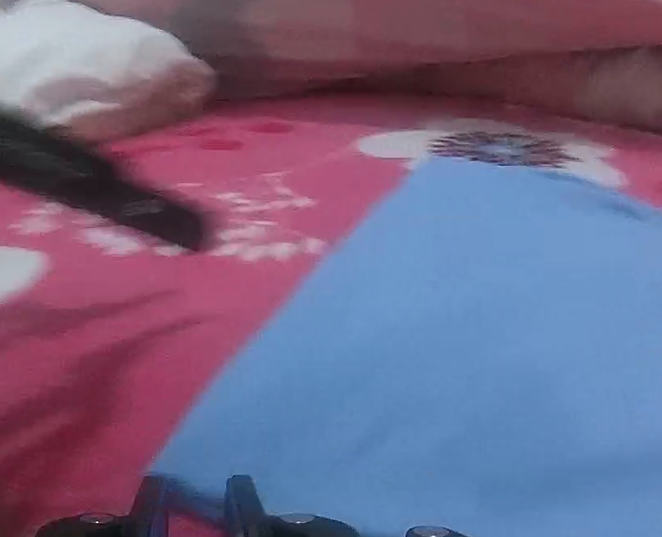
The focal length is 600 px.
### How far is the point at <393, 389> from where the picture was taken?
0.196 m.

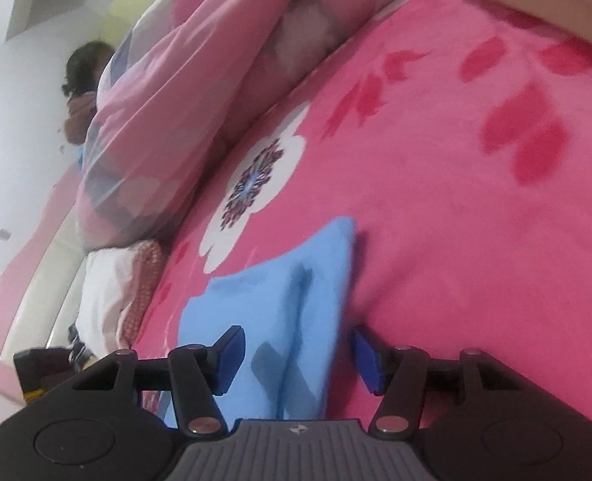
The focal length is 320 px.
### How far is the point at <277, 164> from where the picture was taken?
0.378 m.

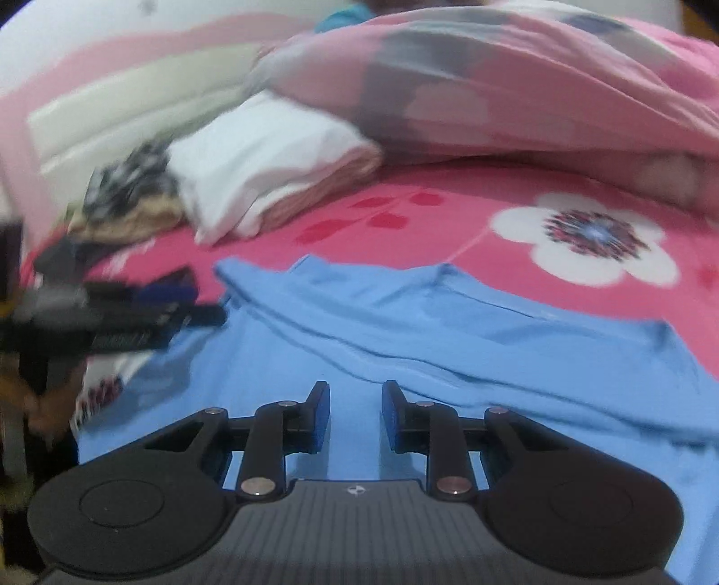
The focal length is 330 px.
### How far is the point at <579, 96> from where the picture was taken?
0.271 m.

